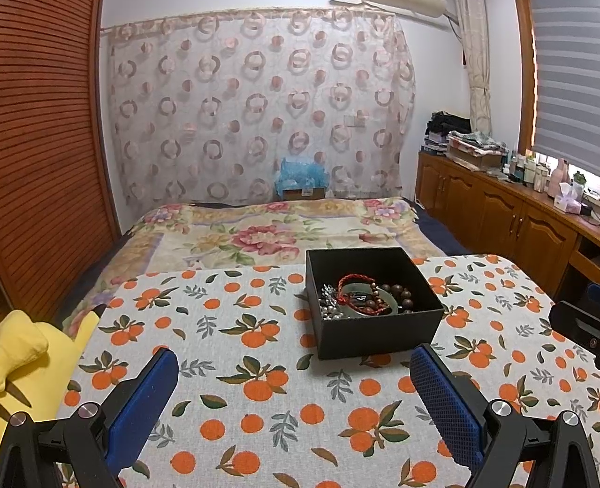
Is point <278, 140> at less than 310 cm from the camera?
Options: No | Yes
Yes
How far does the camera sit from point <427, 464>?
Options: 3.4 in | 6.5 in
6.5 in
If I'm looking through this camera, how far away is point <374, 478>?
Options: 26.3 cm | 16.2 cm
16.2 cm
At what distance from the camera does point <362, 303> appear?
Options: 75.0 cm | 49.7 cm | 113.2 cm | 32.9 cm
32.9 cm
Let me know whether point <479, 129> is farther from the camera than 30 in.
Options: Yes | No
Yes
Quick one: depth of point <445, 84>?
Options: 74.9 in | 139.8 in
74.9 in
